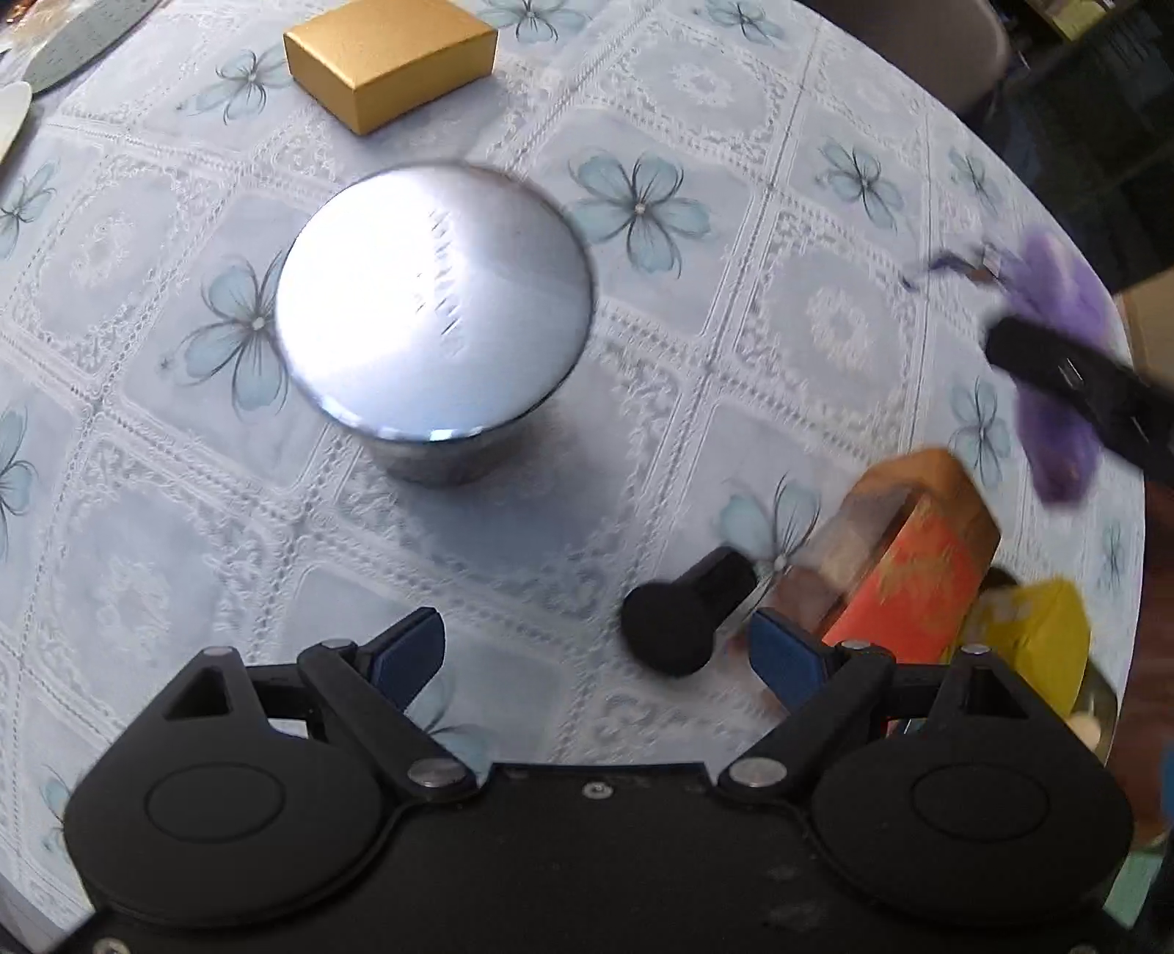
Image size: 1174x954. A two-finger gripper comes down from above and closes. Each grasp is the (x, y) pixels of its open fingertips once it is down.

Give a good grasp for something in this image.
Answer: [[671, 541], [681, 687]]

